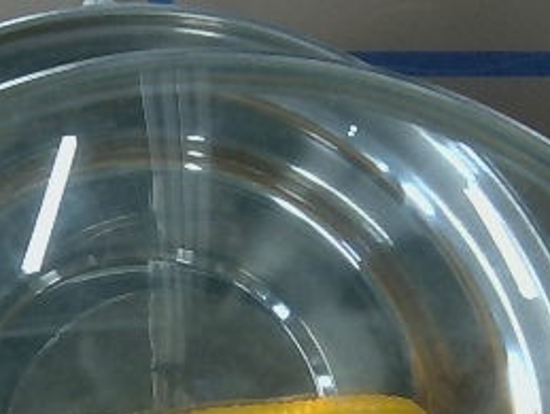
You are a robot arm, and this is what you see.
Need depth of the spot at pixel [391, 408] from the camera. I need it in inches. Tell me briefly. The z-distance from the camera to the spot at pixel [391, 408] is 11.3 inches.
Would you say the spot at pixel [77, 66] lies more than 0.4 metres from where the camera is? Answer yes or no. No
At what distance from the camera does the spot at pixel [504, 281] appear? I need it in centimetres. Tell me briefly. The spot at pixel [504, 281] sits 23.1 centimetres from the camera.
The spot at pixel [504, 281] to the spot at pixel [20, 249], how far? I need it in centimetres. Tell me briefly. distance from the spot at pixel [504, 281] to the spot at pixel [20, 249] is roughly 11.7 centimetres
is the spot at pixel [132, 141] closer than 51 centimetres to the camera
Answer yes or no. Yes
